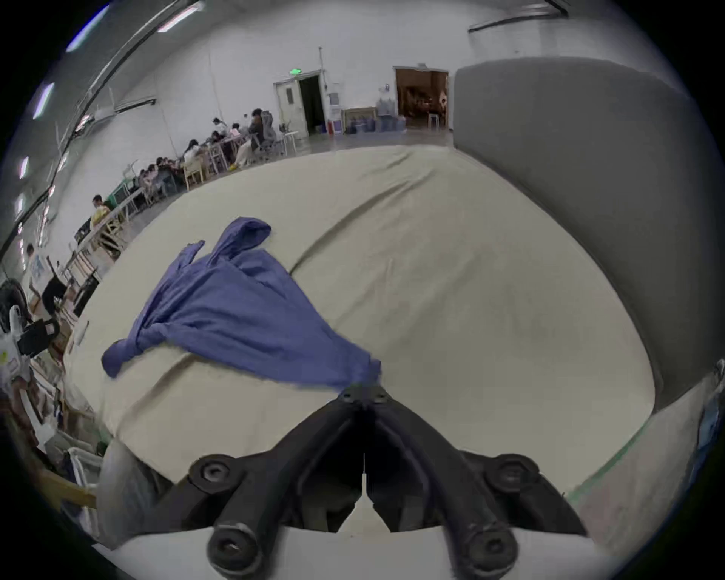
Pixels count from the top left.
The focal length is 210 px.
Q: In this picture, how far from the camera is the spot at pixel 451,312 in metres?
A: 0.273
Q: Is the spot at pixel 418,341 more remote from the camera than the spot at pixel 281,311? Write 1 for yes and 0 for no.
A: 0
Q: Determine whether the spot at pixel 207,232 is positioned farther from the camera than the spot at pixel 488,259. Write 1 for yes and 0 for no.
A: 1
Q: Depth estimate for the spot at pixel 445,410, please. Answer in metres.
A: 0.196
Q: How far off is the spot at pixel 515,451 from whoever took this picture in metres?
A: 0.148
